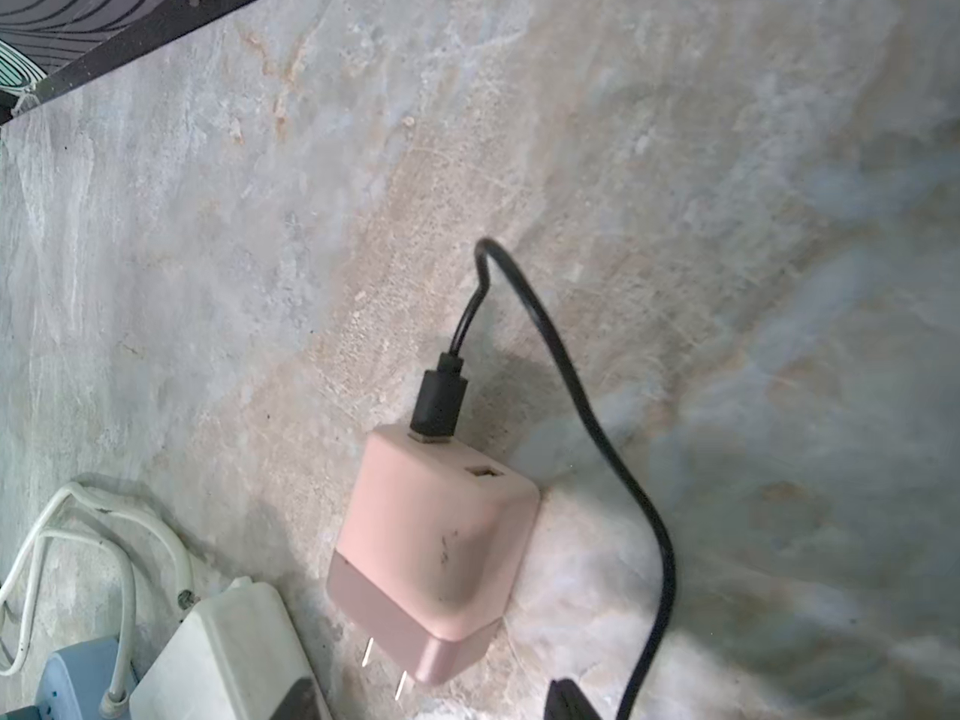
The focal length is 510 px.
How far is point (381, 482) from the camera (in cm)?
11.9
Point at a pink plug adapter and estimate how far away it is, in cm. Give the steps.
Pixel: (442, 509)
Endpoints: (342, 530), (512, 583)
Apparent span = √((512 - 342)² + (583 - 530)²) = 178 px
True span ≈ 4.2 cm
Depth = focal length × true span / apparent span = 510 × 4.2 / 178 = 12.0 cm
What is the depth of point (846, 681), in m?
0.088
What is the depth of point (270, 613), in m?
0.172
